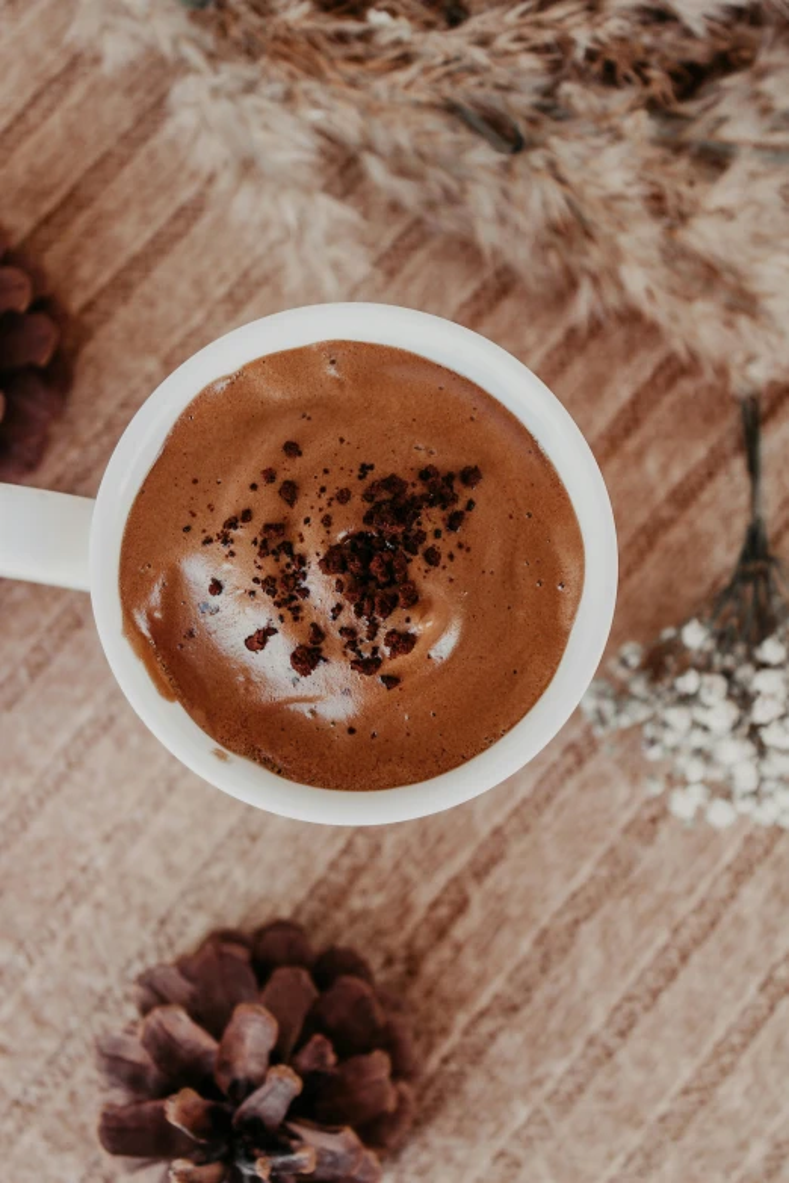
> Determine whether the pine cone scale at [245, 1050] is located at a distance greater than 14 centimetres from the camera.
yes
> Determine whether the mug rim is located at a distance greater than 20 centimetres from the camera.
yes
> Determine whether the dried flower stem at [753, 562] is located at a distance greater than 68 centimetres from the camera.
no
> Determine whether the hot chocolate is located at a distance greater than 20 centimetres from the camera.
yes
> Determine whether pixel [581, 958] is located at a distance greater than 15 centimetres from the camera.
yes
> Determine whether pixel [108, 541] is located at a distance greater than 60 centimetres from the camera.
no
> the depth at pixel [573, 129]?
30.1 centimetres
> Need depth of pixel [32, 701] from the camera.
31.8 centimetres
